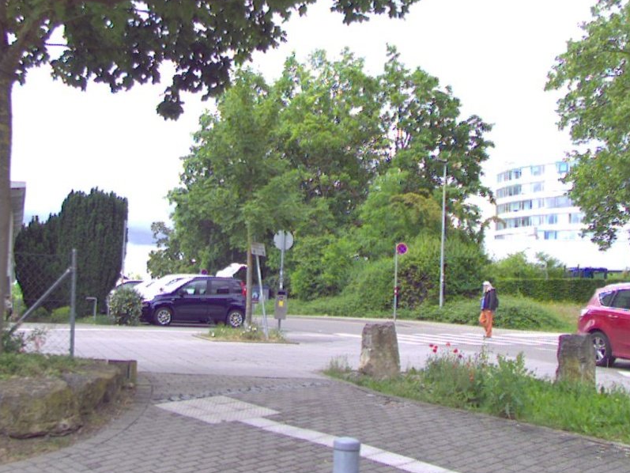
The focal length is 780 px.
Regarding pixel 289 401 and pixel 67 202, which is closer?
pixel 289 401

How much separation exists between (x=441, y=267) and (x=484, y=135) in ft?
53.1

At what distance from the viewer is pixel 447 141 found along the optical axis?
49350 mm

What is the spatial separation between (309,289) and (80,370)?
3517 cm

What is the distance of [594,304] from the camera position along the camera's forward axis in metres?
16.7

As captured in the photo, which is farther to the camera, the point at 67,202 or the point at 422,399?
the point at 67,202

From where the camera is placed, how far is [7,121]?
6.90 metres

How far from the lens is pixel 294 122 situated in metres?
50.3

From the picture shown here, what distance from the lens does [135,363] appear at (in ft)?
31.7

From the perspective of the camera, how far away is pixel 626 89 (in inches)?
1438

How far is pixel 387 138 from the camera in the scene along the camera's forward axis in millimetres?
44684

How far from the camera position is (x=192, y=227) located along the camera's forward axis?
51.5m

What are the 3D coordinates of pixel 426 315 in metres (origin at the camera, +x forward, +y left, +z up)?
(32.90, -4.48, -3.15)

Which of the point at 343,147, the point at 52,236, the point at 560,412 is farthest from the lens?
the point at 343,147

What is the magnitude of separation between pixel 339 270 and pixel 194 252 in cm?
2535

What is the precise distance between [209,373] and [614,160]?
3358 centimetres

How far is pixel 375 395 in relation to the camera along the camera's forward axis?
8.50 m

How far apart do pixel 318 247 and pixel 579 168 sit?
13.9m

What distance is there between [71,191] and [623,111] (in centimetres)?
2373

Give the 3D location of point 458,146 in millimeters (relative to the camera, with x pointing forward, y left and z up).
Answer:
(46534, -8042, 4867)

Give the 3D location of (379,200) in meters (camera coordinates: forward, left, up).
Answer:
(38.96, -3.05, 1.65)

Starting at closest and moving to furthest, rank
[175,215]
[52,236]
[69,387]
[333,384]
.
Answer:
[69,387] < [333,384] < [52,236] < [175,215]

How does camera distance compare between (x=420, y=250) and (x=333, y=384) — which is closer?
(x=333, y=384)
